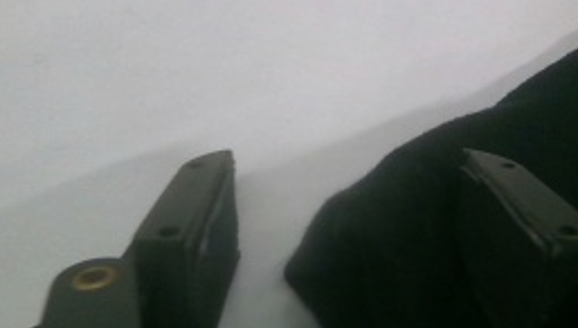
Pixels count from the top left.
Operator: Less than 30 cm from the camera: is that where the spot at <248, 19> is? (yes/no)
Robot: yes
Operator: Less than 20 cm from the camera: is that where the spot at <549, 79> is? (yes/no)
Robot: yes
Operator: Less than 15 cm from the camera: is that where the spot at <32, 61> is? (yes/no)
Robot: yes
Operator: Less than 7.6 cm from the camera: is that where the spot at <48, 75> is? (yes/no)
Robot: no
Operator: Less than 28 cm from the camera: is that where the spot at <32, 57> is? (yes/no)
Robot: yes
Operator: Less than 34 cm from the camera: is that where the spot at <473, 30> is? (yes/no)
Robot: yes
